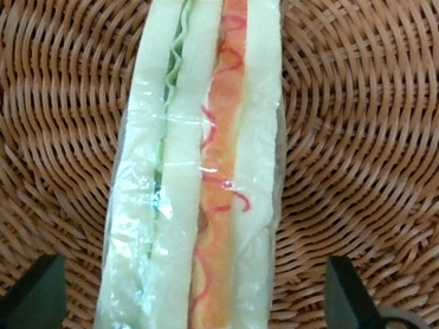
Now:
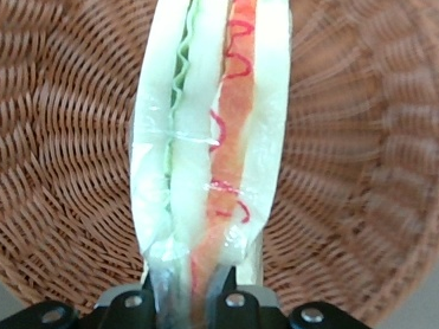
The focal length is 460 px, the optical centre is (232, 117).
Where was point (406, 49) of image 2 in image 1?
out of view
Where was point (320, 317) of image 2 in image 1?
on the gripper
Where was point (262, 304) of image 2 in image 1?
on the gripper
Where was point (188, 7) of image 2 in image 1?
moved
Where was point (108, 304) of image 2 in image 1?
on the gripper
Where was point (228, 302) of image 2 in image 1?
on the gripper
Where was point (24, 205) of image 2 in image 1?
out of view
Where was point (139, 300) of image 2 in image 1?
on the gripper
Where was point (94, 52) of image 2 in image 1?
out of view
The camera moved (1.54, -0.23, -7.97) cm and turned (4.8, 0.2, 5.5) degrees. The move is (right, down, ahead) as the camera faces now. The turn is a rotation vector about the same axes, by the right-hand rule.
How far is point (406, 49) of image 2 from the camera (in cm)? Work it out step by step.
In image 1: out of view, so can't triangulate
Estimated depth ≈ 24.3 cm
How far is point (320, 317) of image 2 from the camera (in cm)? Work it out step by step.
In image 1: it moves with the camera, so can't triangulate
Estimated depth ≈ 10.7 cm
